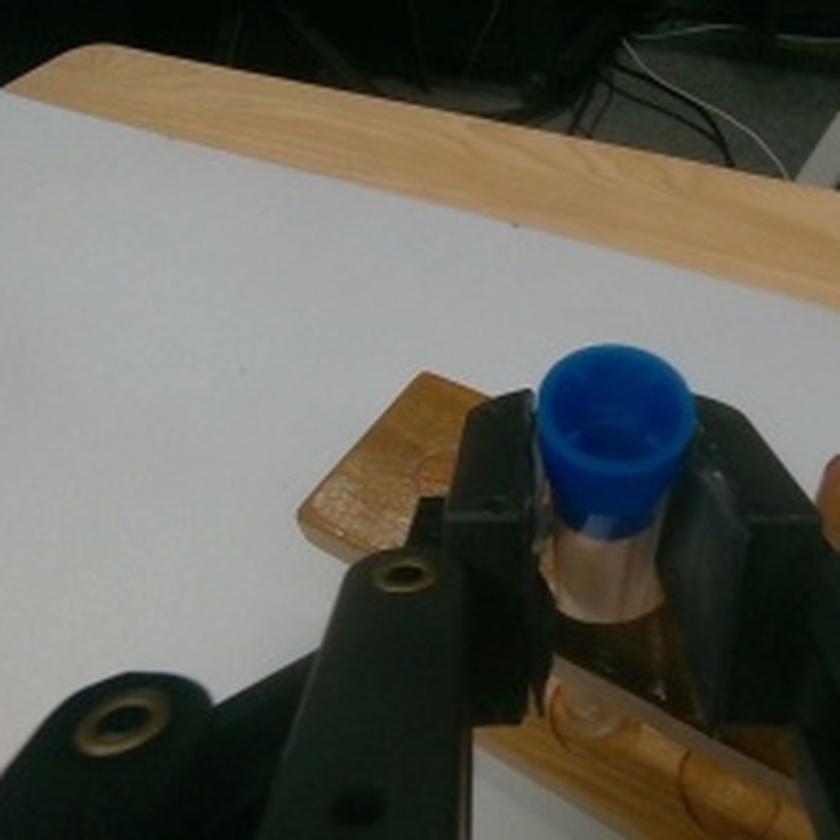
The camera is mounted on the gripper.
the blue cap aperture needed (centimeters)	1.6
